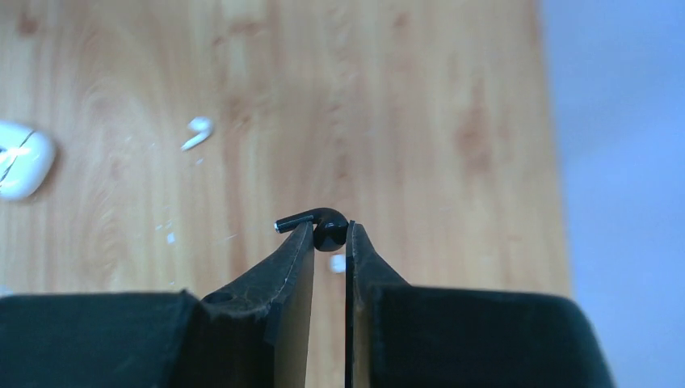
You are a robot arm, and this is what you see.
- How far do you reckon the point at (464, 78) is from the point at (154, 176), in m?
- 0.366 m
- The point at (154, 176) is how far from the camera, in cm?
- 29.4 cm
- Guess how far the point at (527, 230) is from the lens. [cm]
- 44.7 cm
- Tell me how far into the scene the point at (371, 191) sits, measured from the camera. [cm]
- 36.9 cm
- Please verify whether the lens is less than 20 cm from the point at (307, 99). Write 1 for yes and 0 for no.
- 0
